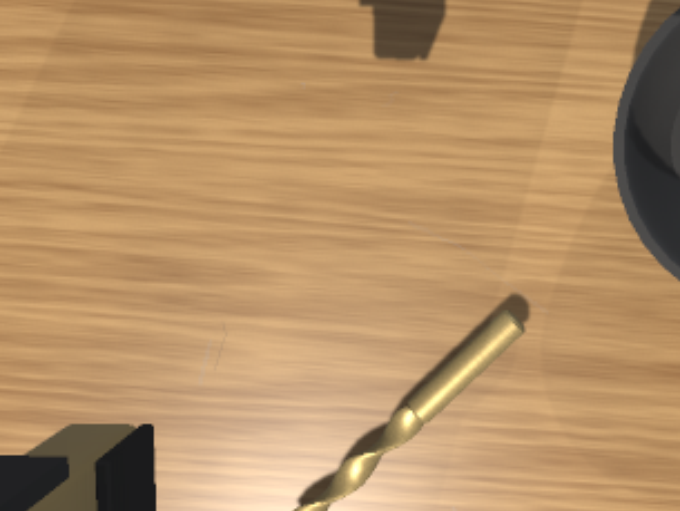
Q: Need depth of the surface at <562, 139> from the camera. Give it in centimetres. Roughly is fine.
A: 25 cm.
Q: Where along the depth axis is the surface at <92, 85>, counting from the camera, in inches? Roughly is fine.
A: 11 in.
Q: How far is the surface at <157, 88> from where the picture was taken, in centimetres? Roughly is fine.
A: 27 cm.
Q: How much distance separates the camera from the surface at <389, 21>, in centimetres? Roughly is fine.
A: 25 cm.
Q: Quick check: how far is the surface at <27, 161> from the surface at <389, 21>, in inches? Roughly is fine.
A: 5 in.
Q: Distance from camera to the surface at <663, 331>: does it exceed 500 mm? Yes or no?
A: No.
